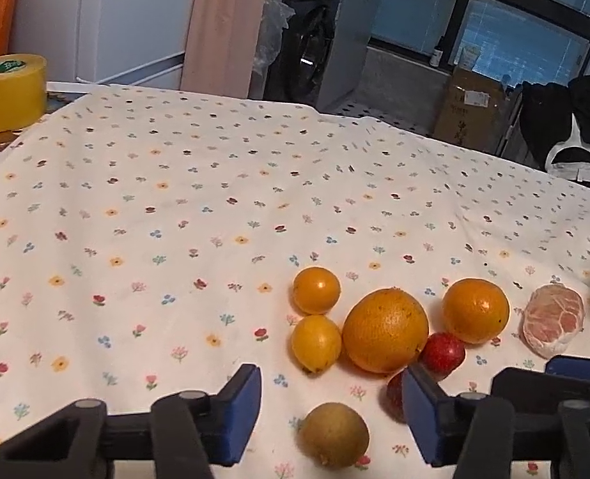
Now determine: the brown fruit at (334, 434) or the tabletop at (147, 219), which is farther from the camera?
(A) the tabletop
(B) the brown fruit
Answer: A
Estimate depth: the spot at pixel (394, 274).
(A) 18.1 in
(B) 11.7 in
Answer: B
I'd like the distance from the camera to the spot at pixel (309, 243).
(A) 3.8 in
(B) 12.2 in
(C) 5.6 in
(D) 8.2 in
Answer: B
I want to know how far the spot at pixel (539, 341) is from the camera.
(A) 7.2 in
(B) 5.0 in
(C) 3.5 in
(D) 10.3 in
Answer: D
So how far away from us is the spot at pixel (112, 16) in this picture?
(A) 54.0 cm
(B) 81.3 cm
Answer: B
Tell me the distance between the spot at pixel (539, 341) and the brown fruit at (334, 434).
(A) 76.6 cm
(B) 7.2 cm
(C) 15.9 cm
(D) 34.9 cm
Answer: C
